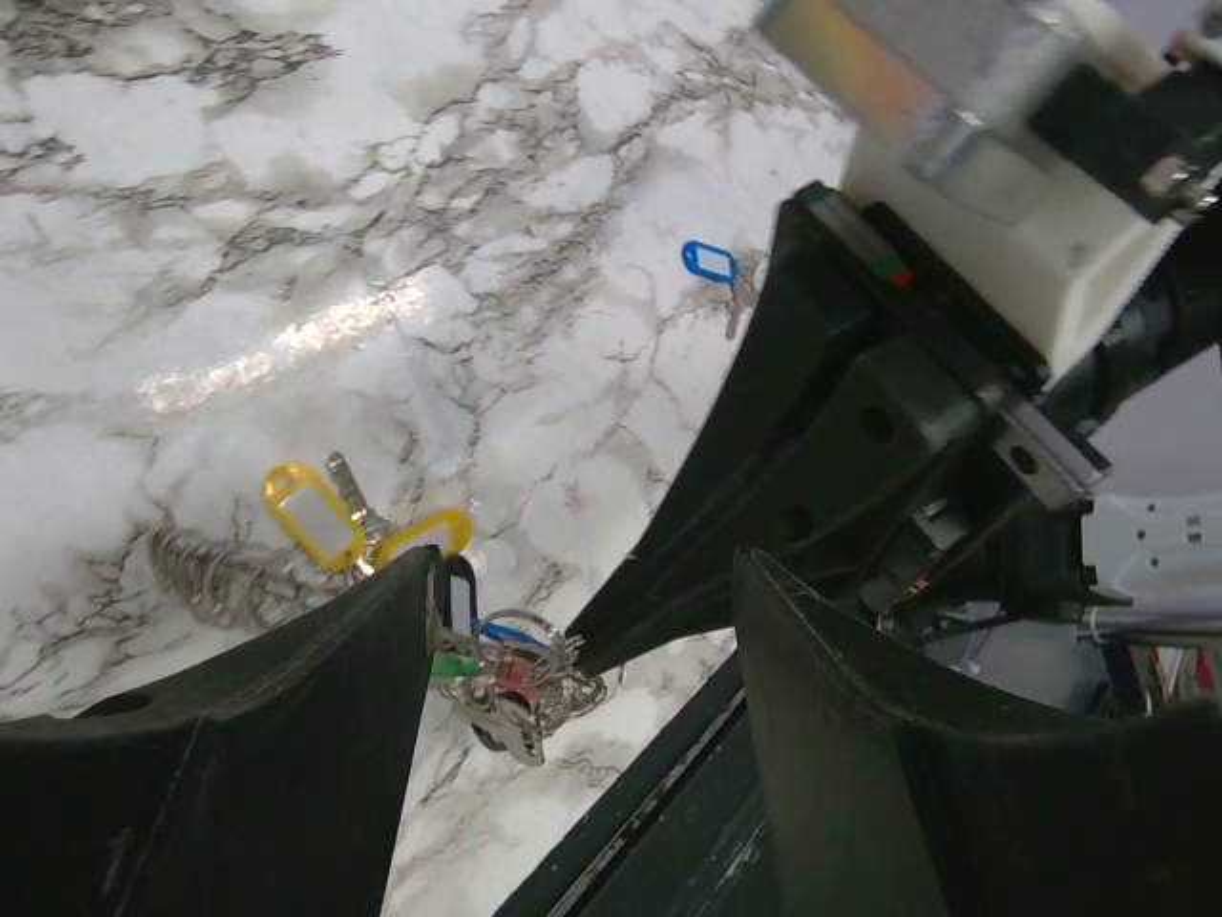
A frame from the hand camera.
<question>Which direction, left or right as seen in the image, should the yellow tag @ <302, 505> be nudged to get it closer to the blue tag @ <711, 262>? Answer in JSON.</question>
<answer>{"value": "right"}</answer>
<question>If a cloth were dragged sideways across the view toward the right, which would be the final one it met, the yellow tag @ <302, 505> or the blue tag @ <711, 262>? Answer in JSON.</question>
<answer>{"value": "the blue tag"}</answer>
